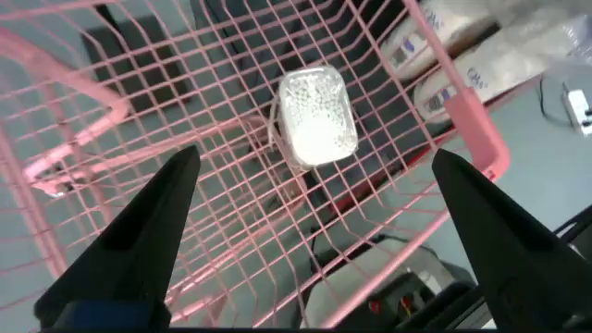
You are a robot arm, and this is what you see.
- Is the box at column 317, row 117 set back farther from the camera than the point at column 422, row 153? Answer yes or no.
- No
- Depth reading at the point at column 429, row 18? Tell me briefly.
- Maybe 38.3 cm.
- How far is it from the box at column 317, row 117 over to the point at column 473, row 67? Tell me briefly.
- Somewhere around 23.2 cm.
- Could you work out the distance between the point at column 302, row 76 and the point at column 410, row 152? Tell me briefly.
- It comes to 26.9 cm.
